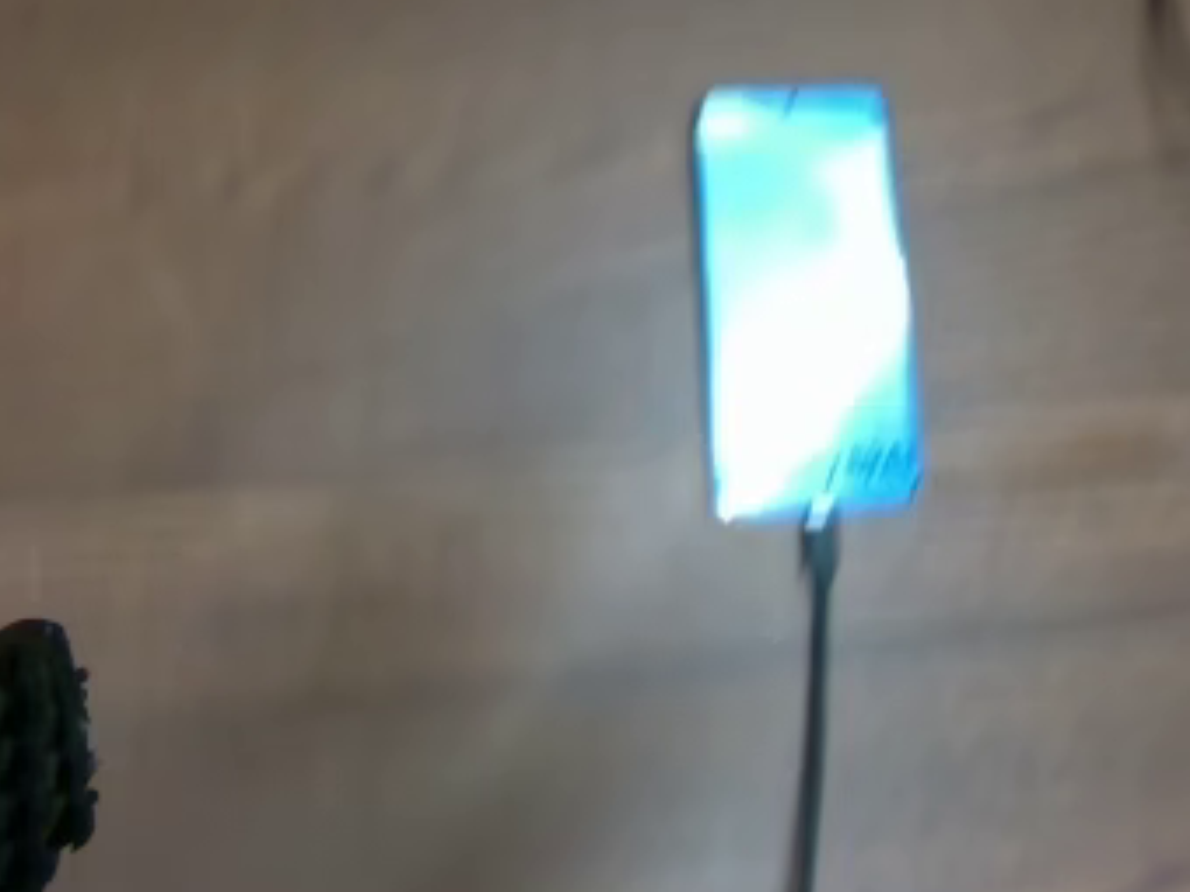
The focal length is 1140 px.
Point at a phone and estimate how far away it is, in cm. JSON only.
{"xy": [806, 274], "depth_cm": 42.9}
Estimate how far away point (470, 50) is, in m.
0.45
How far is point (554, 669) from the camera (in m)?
0.40
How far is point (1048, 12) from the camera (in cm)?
46.9
